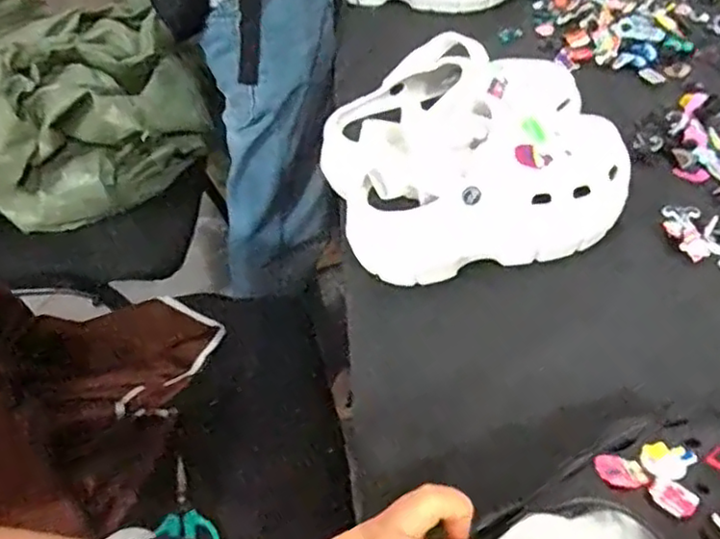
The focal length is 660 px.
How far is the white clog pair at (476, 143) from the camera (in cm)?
56.8
